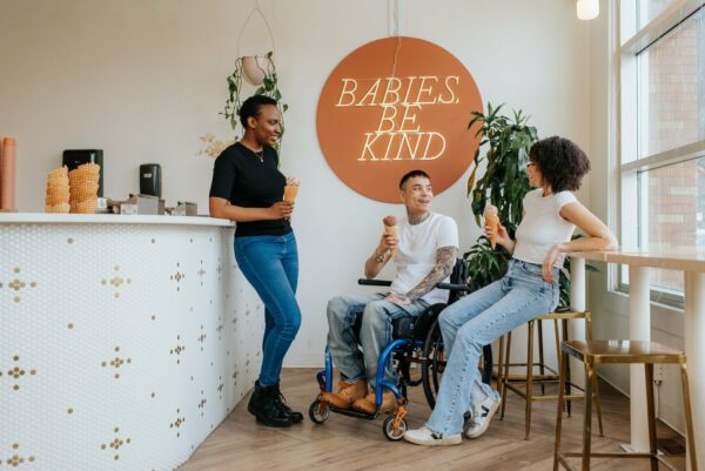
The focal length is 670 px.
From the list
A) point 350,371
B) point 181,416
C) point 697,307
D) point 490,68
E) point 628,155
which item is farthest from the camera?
point 490,68

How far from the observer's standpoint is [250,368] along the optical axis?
3996mm

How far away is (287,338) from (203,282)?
0.53m

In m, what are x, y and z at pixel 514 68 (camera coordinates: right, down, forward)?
(1.12, -1.16, 4.66)

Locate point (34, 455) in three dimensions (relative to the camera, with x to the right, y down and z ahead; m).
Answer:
(-1.06, 0.73, 2.22)

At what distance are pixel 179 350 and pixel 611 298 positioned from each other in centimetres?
264

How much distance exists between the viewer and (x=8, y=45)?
193 inches

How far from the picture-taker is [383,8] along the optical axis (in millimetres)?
4727

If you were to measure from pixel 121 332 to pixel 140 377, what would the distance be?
0.19 metres

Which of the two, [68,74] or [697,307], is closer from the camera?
[697,307]

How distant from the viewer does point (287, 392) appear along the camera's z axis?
3.98m

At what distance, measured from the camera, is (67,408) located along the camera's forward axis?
2.27m

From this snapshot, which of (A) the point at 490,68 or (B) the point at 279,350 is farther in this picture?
(A) the point at 490,68

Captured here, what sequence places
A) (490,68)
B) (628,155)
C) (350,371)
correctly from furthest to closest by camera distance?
(490,68) > (628,155) > (350,371)

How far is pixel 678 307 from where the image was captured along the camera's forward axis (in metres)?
3.19

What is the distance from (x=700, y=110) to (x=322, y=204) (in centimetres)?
250

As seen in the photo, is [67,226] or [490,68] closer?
[67,226]

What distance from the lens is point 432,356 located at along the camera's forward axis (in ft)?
10.9

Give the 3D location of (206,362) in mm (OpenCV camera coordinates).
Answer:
(-668, 580, 3059)

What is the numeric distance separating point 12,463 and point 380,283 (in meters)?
1.87

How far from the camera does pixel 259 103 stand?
3275 millimetres

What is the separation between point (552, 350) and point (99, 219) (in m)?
3.26

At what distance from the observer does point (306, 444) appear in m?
3.00
